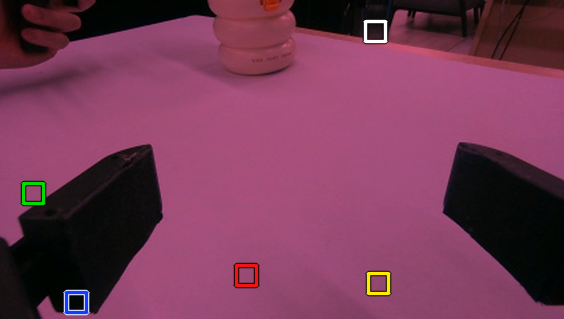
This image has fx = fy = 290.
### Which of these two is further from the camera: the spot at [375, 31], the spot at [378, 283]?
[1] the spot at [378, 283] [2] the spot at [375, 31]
[2]

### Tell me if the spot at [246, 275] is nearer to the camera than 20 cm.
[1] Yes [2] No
[1]

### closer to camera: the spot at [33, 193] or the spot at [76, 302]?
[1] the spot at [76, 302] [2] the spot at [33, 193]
[1]

